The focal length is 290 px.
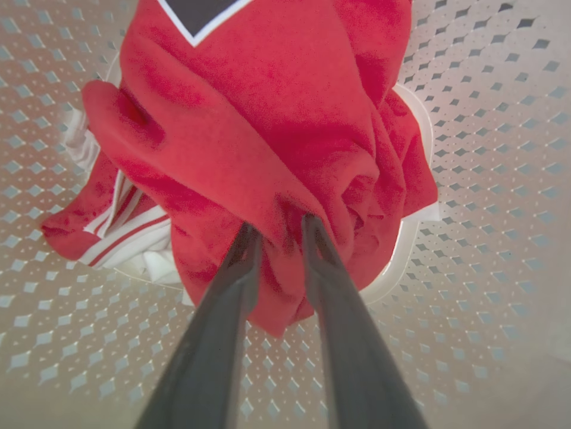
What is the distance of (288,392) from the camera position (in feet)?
0.509

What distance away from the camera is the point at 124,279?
0.661 ft

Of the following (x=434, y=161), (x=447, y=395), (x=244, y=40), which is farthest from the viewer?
(x=434, y=161)

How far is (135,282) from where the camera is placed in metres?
0.207

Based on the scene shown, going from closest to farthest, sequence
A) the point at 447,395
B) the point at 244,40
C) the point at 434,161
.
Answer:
the point at 244,40 → the point at 447,395 → the point at 434,161

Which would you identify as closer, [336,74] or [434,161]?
[336,74]

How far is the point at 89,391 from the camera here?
0.131 metres

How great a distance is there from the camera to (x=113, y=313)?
0.573ft

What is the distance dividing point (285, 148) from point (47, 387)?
0.490ft

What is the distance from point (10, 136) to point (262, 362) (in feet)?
0.583

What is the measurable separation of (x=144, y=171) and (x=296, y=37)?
0.086 m

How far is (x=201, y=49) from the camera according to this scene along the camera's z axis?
0.124 m

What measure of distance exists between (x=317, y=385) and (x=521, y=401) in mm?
99

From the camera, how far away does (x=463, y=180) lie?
0.213 meters

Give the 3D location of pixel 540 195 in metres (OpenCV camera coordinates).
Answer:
(0.144, -0.010, 0.158)

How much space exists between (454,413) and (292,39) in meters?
0.195

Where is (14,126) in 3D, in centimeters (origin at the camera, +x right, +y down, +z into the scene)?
(-13.5, -4.4, 14.0)

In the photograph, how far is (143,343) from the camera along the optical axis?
16.4cm

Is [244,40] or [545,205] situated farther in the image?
[545,205]

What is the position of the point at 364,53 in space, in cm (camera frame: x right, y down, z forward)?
(4.3, -8.8, 15.5)

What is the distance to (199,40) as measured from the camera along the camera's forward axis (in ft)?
0.405

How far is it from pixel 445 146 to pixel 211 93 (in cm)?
19.0

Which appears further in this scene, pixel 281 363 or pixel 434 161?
pixel 434 161
